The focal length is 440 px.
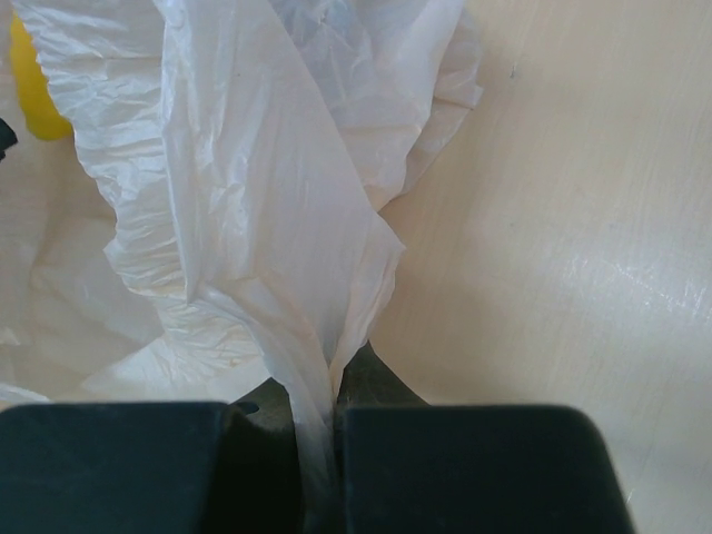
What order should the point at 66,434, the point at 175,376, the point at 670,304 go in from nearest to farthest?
the point at 66,434 → the point at 670,304 → the point at 175,376

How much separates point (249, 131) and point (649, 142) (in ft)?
0.63

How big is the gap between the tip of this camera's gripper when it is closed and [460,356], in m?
0.10

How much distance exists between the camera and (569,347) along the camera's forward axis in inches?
8.15

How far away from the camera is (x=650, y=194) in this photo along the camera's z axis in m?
0.20

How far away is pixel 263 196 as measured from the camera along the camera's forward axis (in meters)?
0.10

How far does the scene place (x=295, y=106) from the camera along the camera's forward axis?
106mm

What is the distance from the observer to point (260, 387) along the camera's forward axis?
0.09m

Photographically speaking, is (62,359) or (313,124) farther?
(62,359)

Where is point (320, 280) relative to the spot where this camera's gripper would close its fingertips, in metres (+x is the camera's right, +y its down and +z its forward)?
(-0.004, -0.017, -0.043)

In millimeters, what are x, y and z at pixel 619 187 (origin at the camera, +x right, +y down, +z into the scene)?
(123, -39, 205)

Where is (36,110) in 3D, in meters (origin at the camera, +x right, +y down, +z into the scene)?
(-0.190, -0.094, 0.256)

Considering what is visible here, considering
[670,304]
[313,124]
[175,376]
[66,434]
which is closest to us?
[66,434]

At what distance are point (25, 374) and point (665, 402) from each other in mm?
354

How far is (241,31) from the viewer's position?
0.10 meters

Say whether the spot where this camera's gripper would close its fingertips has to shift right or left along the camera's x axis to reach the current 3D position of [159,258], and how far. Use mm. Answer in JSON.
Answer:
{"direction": "left", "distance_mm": 86}

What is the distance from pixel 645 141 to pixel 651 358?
0.10 meters

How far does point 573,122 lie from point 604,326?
0.10m

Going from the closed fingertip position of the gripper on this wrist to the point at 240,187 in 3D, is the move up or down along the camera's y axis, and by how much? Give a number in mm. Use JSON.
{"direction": "up", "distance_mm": 38}

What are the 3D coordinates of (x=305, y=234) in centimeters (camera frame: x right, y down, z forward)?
(-1.3, -0.9, 10.5)

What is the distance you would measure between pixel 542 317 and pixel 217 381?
0.17 m

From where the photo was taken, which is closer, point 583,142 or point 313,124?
point 313,124

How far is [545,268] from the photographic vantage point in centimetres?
21.3

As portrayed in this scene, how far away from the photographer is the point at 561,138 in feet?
0.71

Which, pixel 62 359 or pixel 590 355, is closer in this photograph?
pixel 590 355

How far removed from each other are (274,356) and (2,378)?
0.27m

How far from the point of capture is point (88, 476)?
0.101 feet
